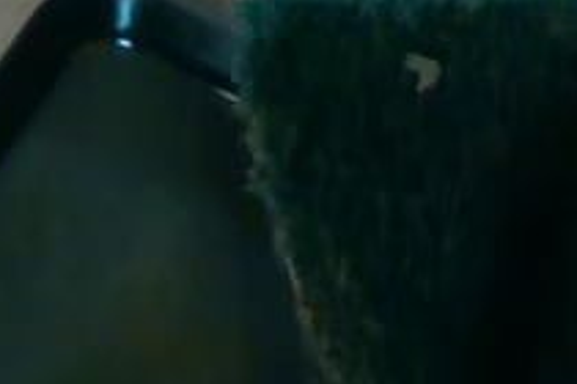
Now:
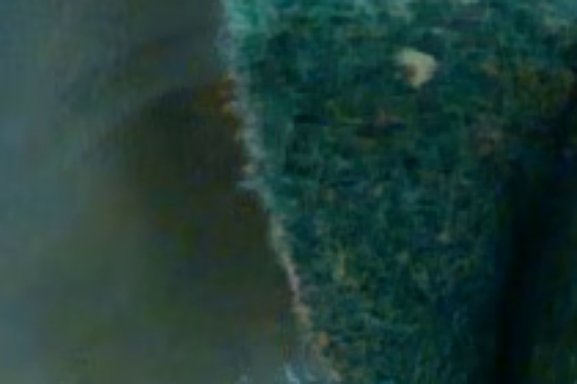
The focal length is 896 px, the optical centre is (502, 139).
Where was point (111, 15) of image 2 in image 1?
[89, 232]
